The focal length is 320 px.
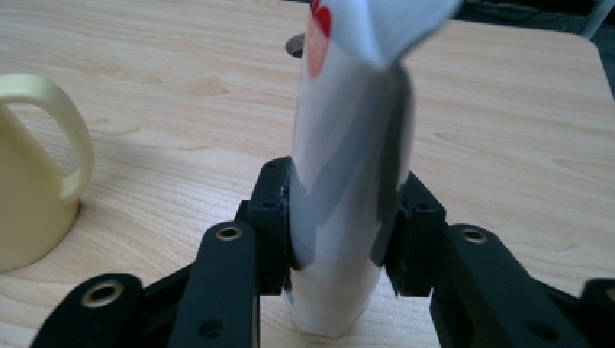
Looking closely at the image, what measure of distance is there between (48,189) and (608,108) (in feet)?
1.238

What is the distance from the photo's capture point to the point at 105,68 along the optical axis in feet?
0.998

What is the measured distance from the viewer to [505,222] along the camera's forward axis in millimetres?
181

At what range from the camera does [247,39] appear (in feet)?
1.056

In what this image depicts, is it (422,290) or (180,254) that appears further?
(180,254)

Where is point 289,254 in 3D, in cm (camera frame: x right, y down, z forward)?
(-0.5, 2.1, 8.3)

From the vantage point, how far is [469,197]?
0.632ft

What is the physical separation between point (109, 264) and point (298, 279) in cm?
14.6

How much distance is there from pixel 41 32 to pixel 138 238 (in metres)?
0.331

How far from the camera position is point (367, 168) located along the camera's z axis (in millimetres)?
65

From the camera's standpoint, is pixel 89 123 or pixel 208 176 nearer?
pixel 208 176

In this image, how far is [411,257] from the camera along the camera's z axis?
7.8cm

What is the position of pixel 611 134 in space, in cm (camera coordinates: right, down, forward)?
(21.2, -2.8, 21.9)

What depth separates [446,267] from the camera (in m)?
0.070

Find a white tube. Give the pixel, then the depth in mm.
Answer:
(348, 180), 67 mm

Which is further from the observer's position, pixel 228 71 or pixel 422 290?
pixel 228 71

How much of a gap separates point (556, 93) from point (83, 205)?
14.03 inches

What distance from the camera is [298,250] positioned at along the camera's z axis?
81 mm
